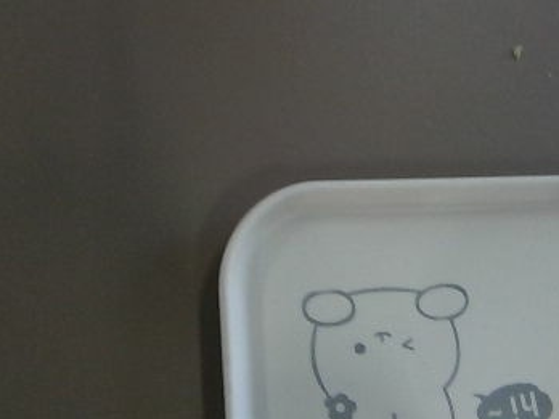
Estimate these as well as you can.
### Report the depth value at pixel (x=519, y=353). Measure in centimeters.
From the viewpoint of this photo, pixel (x=519, y=353) is 27.0 cm away.

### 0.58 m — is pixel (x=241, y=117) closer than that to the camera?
Yep.

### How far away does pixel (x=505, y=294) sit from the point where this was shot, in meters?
Pixel (x=505, y=294) lies at roughly 0.271 m from the camera.

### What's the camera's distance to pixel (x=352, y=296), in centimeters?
From the lens, pixel (x=352, y=296) is about 26.2 cm away.

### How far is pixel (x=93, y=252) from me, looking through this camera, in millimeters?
In camera coordinates, pixel (x=93, y=252) has a depth of 251 mm.

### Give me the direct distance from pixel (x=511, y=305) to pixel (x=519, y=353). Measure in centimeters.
A straight line from pixel (x=511, y=305) to pixel (x=519, y=353) would be 1.7 cm long.

